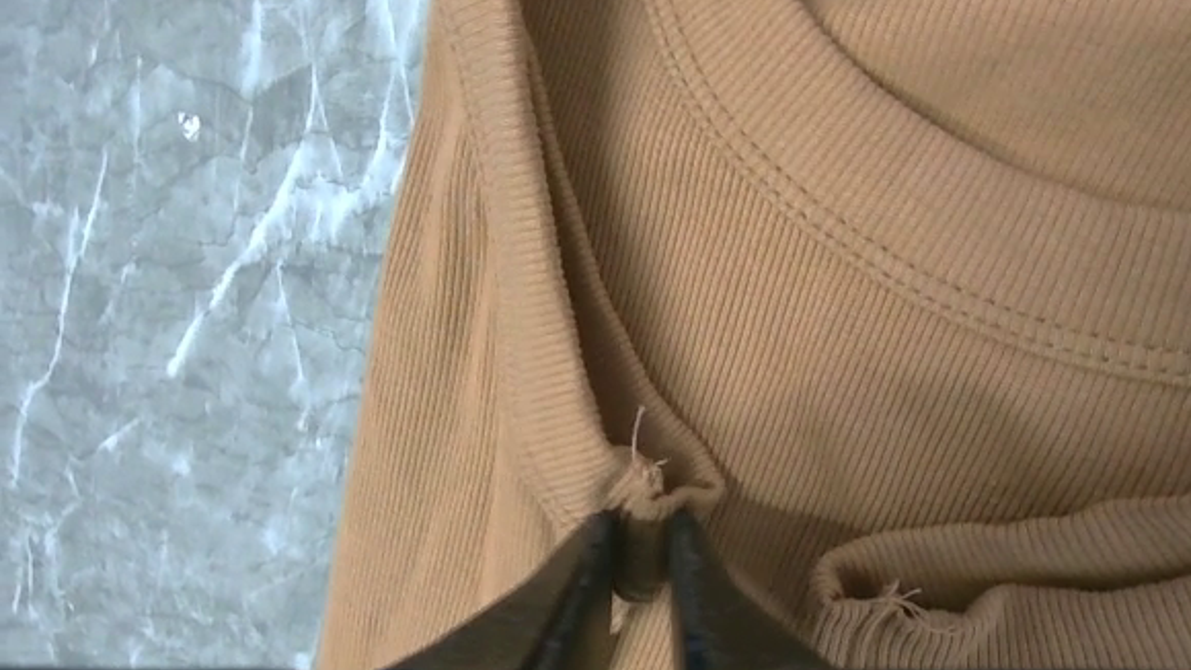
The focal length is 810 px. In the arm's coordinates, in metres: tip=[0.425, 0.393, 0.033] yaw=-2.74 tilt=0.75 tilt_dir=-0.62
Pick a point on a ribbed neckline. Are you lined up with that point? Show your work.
Ribbed neckline: pixel (1183, 299)
Where the gripper would land if it went straight down: (641, 533)
Error right in the image ≈ 0.081 m
Error up in the image ≈ 0.045 m
Image right, in the arm's axes = (cos(yaw), sin(yaw)) = (cos(-2.74), sin(-2.74)) = (-0.920, -0.391)
Image up, in the arm's axes = (-sin(yaw), cos(yaw)) = (0.391, -0.920)
Move = error right × image right + error up × image up = 0.081 × (-0.920, -0.391) + 0.045 × (0.391, -0.920) = (-0.057, -0.073) m
Target = tip + move = (0.425, 0.393) + (-0.057, -0.073) = (0.368, 0.320) m
Length of the move = √((-0.057)² + (-0.073)²) = 0.093 m
Lined up (within 0.02 m)? 0.093 ≥ 0.02, so no
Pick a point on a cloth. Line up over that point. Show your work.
Cloth: pixel (925, 233)
Where the gripper would land if it went straight down: (641, 533)
Error right in the image ≈ 0.047 m
Error up in the image ≈ 0.054 m
Image right, in the arm's axes = (cos(yaw), sin(yaw)) = (cos(-2.74), sin(-2.74)) = (-0.920, -0.391)
Image up, in the arm's axes = (-sin(yaw), cos(yaw)) = (0.391, -0.920)
Move = error right × image right + error up × image up = 0.047 × (-0.920, -0.391) + 0.054 × (0.391, -0.920) = (-0.022, -0.068) m
Target = tip + move = (0.425, 0.393) + (-0.022, -0.068) = (0.403, 0.325) m
Length of the move = √((-0.022)² + (-0.068)²) = 0.071 m
Already lined up (within 0.02 m)? 0.071 ≥ 0.02, so no
